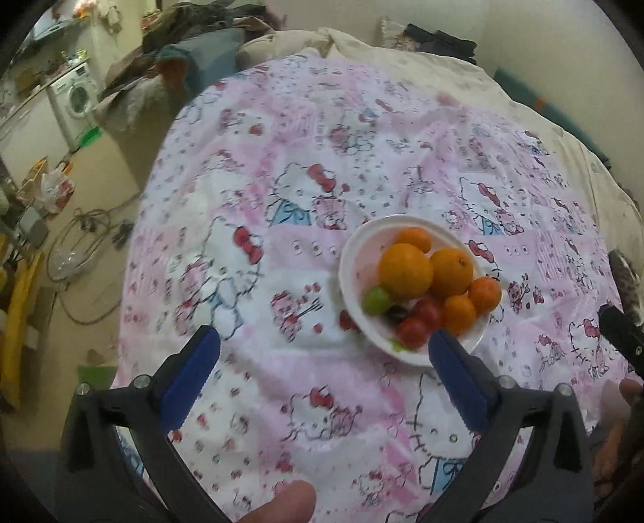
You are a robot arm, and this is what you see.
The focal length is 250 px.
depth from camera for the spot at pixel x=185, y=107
about 30.9 cm

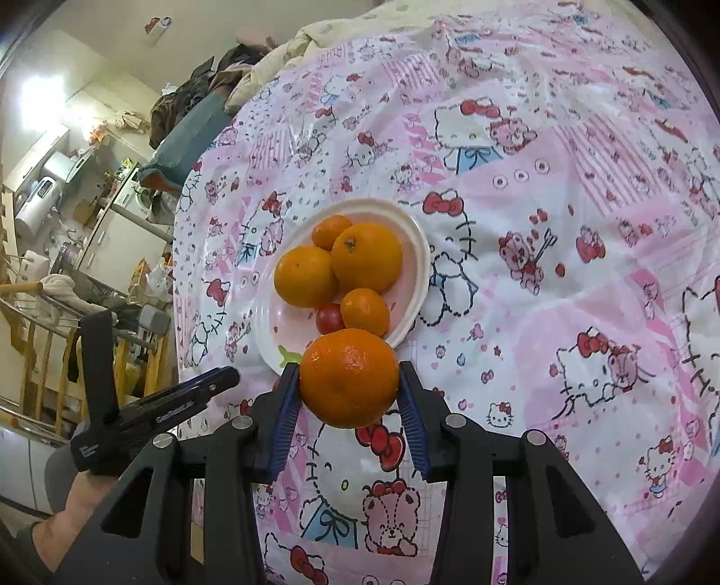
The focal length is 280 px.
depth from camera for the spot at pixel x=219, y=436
about 6.7 cm

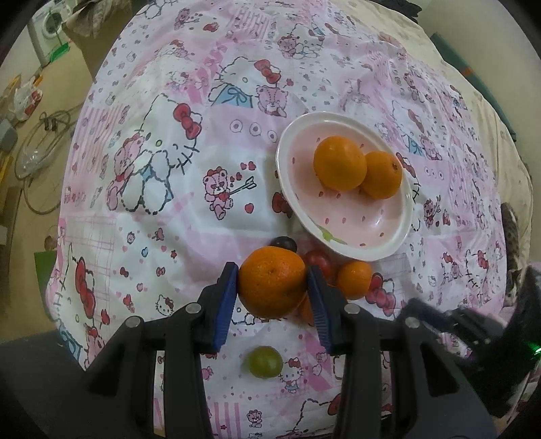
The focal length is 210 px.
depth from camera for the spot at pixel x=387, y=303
about 21.0 cm

